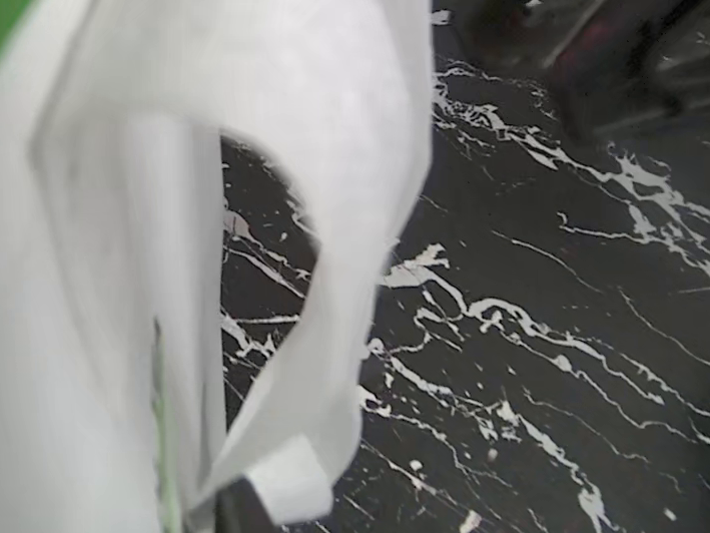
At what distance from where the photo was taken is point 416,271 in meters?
0.360

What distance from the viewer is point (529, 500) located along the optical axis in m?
0.314

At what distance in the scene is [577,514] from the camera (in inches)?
12.54

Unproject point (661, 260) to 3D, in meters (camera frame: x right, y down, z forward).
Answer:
(0.148, -0.008, 0.417)

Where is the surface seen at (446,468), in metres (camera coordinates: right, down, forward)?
(0.030, 0.072, 0.308)

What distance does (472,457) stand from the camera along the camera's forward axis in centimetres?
31.5

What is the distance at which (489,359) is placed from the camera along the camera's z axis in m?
0.346

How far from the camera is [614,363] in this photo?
367mm

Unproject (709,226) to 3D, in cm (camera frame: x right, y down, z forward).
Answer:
(18.1, -2.6, 44.4)

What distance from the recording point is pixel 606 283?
1.299 feet

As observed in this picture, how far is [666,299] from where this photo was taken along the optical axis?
1.317ft

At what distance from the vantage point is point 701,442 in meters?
0.358
